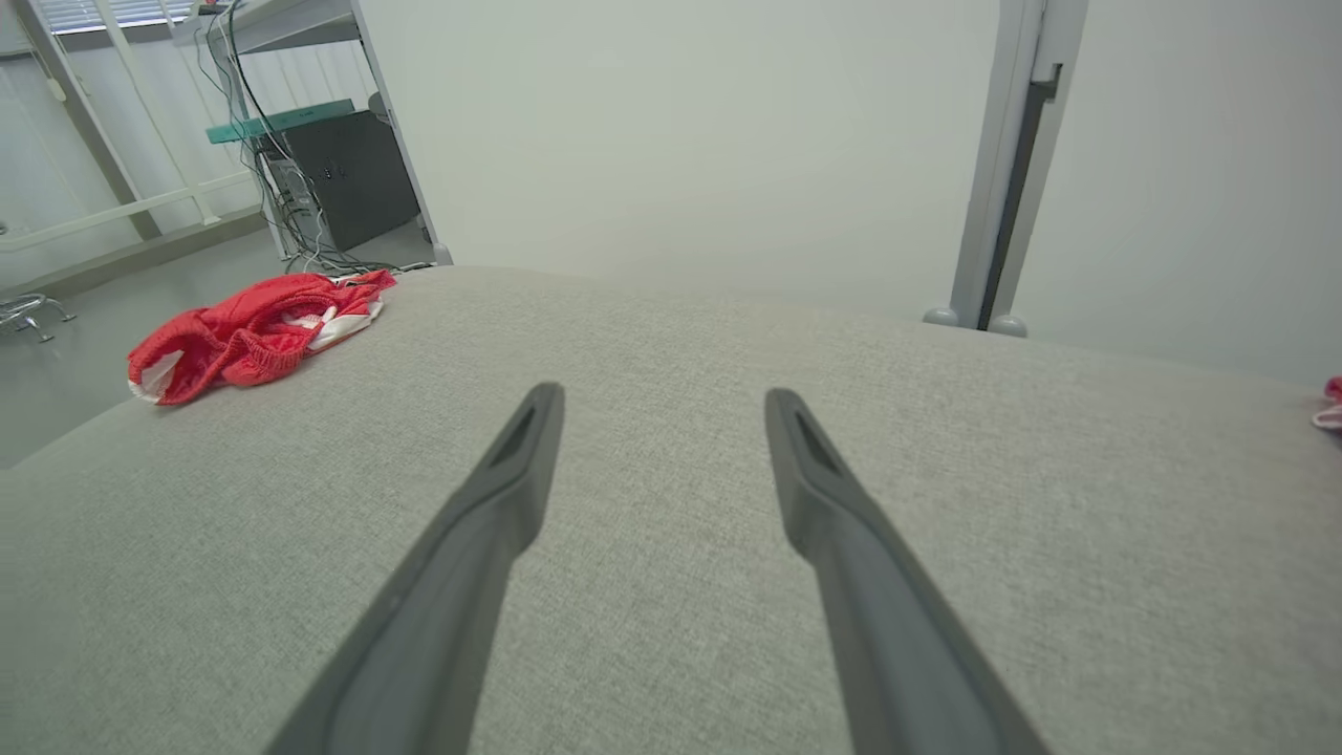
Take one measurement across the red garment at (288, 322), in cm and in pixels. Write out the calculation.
Real size ~ 24.5 cm
Edges: (130, 386), (393, 280)
Size in pixels = sqrt((393 - 130)**2 + (386 - 280)**2) = 284 px
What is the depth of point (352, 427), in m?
0.309
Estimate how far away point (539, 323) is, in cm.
40.8
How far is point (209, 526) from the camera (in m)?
0.257
